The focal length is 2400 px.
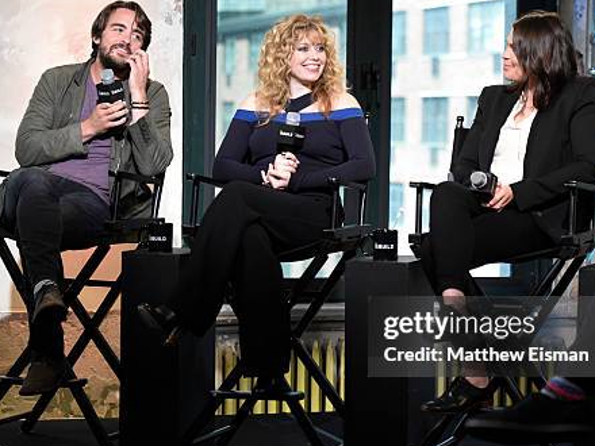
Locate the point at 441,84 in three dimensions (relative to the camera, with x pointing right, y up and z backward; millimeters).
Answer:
(633, 609, -10573)

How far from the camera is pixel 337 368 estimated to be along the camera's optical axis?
10165 millimetres

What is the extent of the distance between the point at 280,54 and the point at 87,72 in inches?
28.4

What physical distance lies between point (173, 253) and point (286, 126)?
1.95 ft

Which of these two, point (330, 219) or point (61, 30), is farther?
point (61, 30)

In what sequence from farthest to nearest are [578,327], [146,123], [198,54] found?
[198,54]
[146,123]
[578,327]

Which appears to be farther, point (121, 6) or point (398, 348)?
point (121, 6)

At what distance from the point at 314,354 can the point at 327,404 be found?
29 centimetres

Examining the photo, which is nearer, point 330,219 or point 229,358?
point 330,219

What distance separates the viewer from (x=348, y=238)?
7.74m

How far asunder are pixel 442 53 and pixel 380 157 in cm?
58

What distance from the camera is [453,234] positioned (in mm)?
7040

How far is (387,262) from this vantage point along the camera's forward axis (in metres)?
7.20

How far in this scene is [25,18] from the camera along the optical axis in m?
9.46

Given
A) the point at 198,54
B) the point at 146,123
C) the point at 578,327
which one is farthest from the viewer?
the point at 198,54

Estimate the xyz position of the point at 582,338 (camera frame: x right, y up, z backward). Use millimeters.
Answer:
(729, -296, -6157)

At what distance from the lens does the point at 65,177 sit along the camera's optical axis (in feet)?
26.7

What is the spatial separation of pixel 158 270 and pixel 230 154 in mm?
848

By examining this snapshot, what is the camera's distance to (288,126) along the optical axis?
7.88m

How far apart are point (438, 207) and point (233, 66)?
305 cm

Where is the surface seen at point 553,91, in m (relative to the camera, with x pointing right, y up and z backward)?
(0.82, 0.42, -7.68)

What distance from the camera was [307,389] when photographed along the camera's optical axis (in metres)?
10.1

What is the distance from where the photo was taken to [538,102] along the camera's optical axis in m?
7.68
